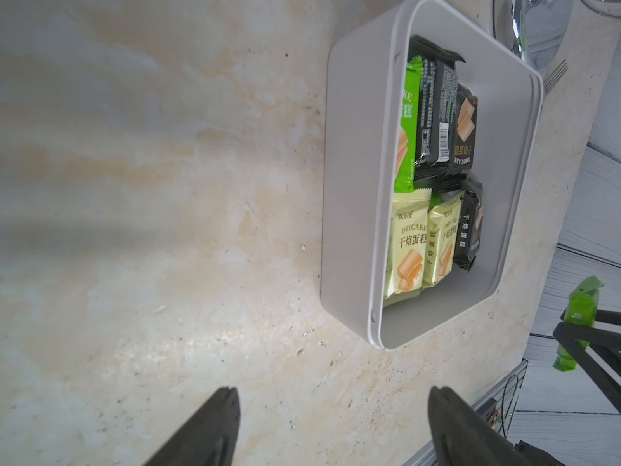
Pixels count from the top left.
**Question:** I need the actual distance from the surface at 500,18 to the storage box near 352,181, not the on-screen one.
**Answer:** approximately 23.7 cm

**Question:** I'd like to know how much farther the surface at 500,18 is than the storage box near 352,181 from where the camera is.
**Answer:** approximately 8.7 cm

**Question:** the depth at the surface at 562,90?
**Answer:** approximately 37.5 cm

**Question:** Is the surface at 451,366 more distant from the camera than 26 cm? (yes/no)
**Answer:** yes

**Question:** How far into the scene is the surface at 67,323, counting from the camera?
**Answer:** approximately 11.9 cm

**Question:** Give me the range from the camera to the surface at 264,250.
**Answer:** approximately 16.4 cm

**Question:** Which is farther away in this picture, the surface at 501,450 or the surface at 509,93?
**Answer:** the surface at 509,93

